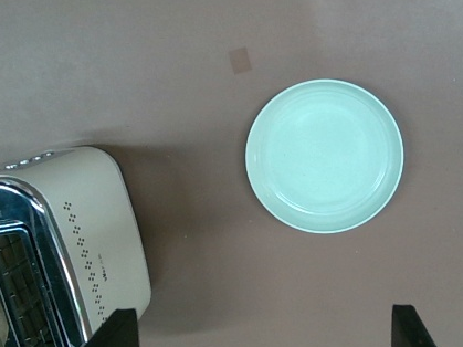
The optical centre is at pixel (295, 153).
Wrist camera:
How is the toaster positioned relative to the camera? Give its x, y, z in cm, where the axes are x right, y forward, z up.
-23.5, 40.0, -6.3
